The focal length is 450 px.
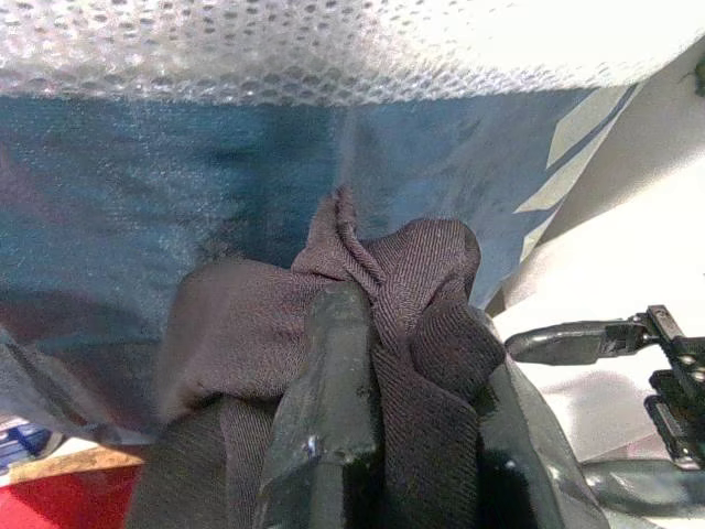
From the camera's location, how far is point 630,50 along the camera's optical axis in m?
0.248

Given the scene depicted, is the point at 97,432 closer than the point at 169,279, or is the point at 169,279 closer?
the point at 169,279

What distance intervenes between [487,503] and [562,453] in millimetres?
12

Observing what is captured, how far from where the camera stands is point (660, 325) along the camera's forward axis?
212mm

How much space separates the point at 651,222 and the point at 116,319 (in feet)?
1.522

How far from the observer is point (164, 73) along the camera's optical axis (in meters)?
0.162

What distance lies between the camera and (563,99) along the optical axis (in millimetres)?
279

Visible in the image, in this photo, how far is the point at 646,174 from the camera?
1.427 feet

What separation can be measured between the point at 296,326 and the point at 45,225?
18.3cm

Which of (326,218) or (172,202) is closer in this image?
(326,218)

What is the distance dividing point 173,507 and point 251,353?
1.52 inches

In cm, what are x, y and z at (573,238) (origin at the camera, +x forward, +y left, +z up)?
(48.5, -23.5, 2.7)

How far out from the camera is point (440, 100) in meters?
0.227

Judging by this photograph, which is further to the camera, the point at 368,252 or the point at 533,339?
the point at 533,339

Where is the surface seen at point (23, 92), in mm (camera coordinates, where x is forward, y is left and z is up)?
(156, 117, 60)

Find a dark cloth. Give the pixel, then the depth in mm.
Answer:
(409, 321), 80 mm

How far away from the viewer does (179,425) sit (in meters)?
0.112

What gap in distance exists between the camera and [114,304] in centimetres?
28.0
